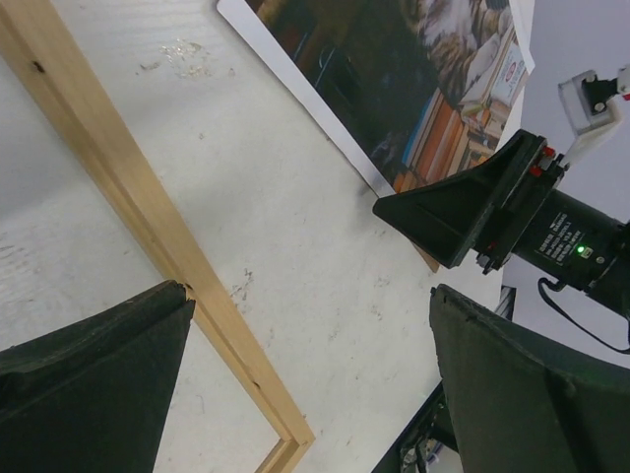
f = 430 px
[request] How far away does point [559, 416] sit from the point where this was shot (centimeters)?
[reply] 6.5 centimeters
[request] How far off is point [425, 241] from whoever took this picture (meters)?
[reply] 0.310 meters
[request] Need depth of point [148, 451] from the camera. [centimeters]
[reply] 11.5 centimeters
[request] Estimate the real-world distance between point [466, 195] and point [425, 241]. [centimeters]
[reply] 4.3 centimeters
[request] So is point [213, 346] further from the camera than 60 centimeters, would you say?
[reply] no
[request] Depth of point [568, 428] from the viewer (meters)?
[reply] 0.063 meters
